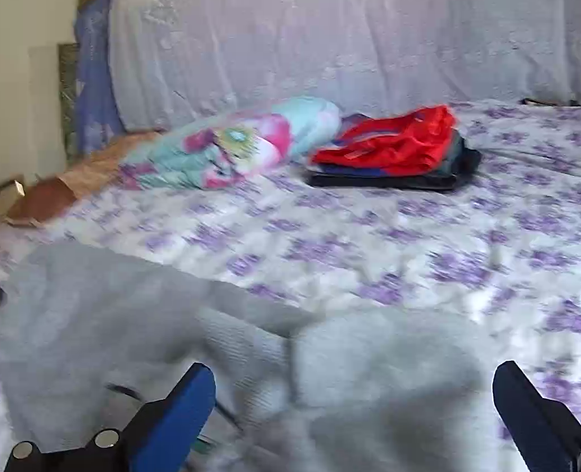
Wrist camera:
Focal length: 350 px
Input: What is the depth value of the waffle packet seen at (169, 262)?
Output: not visible
Input: From where this photo was taken, how far away is the covered headboard seen at (410, 8)?
Output: 27.1 inches
